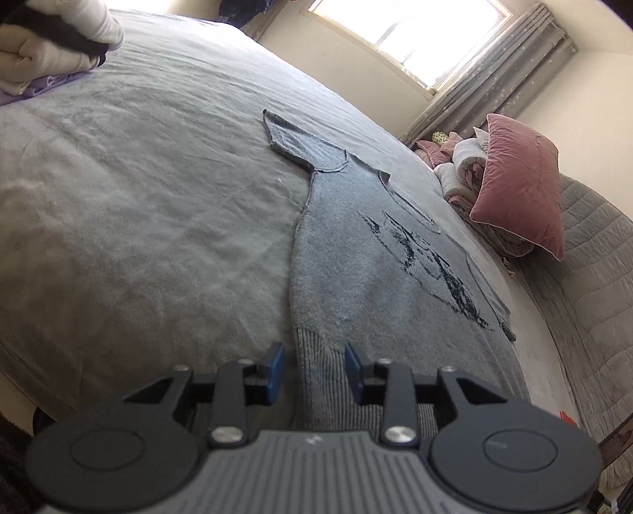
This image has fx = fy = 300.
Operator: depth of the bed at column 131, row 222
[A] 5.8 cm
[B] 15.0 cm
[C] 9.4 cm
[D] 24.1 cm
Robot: [B] 15.0 cm
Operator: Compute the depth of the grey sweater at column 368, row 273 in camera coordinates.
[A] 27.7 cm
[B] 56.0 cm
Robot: [A] 27.7 cm
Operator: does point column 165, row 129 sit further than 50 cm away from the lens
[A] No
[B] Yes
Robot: [A] No
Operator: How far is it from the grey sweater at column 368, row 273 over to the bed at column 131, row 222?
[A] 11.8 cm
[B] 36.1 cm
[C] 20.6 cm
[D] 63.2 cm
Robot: [C] 20.6 cm
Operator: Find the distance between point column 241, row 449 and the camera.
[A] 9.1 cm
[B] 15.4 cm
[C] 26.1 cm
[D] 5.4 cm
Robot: [D] 5.4 cm
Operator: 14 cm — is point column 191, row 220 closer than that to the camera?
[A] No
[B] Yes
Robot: [A] No
